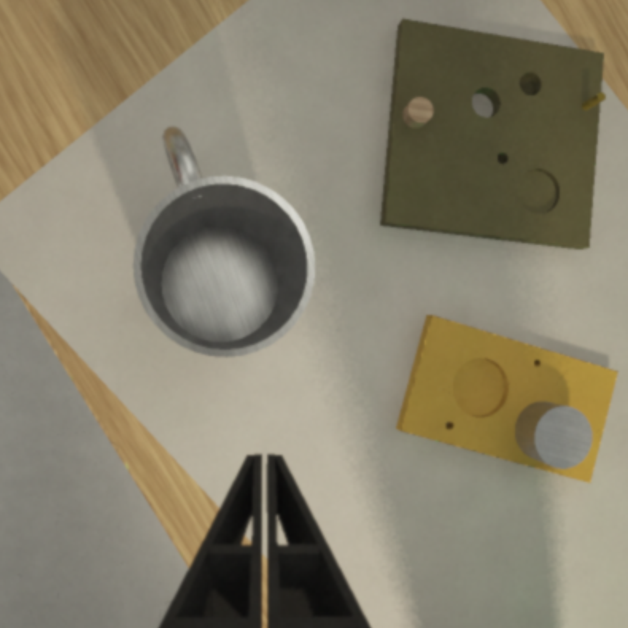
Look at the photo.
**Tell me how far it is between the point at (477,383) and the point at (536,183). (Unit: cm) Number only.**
13.0

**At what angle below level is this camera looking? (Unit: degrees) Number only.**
78

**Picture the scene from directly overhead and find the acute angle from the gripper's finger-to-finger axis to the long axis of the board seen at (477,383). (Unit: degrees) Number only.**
16

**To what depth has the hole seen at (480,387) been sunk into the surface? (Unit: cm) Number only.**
0.5

